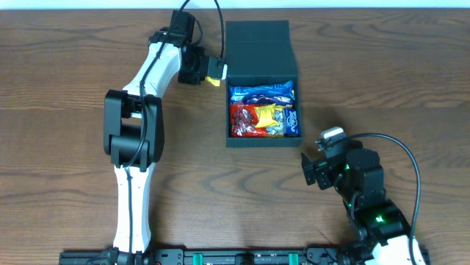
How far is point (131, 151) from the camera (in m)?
0.591
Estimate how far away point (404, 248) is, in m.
0.538
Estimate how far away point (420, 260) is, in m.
0.527
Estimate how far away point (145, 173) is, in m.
0.617
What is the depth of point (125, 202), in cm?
63.5
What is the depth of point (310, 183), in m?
0.763
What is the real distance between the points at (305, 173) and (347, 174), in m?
0.127
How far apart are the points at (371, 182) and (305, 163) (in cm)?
17.2
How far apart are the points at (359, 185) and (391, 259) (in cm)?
13.1
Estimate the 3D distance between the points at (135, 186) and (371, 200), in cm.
43.4
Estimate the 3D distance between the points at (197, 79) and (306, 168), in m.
0.376
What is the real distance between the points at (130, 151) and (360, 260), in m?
0.495
